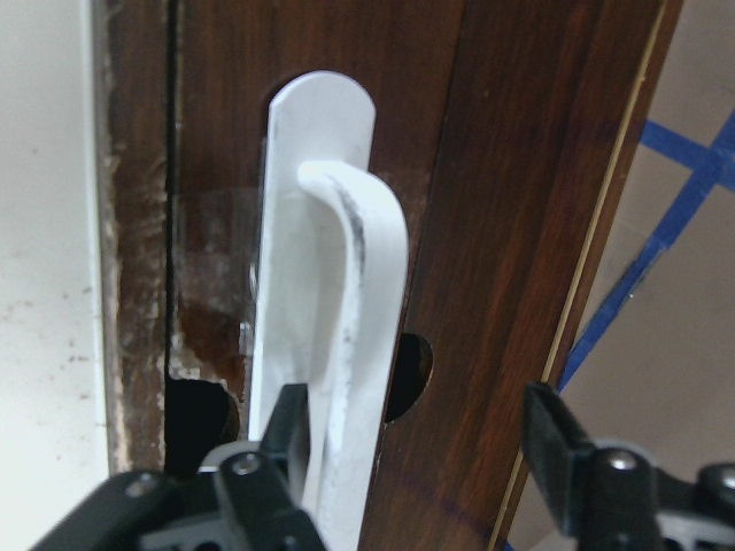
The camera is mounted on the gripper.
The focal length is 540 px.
Am I to the right of the handle at <345, 333>, meaning I should slide left?
Yes

For the hand to aim right at the handle at <345, 333>, up or down according to its camera?
Up

The handle at <345, 333> — depth, in inches?
4.9 inches

